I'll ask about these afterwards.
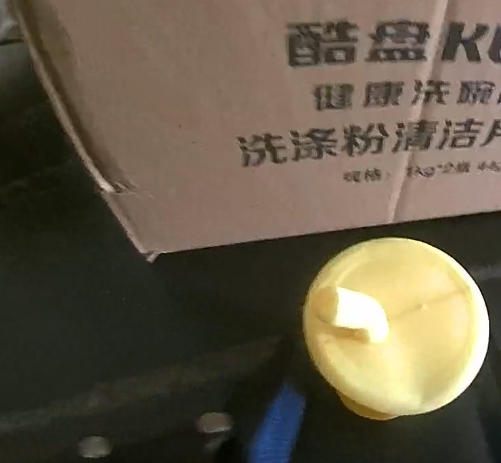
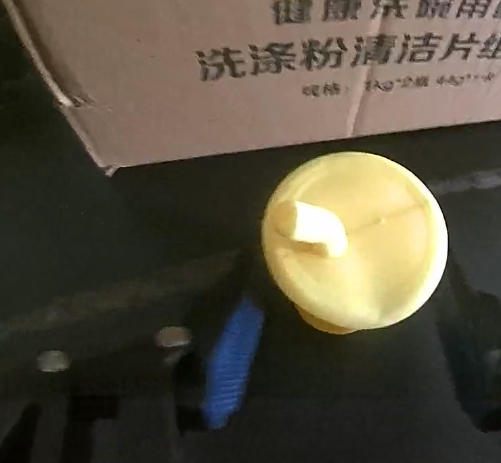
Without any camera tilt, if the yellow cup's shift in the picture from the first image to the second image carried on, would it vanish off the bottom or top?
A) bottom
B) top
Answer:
B)
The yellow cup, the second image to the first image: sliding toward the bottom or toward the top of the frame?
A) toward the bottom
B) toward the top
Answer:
A)
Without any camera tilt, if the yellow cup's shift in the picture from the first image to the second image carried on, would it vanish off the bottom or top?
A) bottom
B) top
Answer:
B)
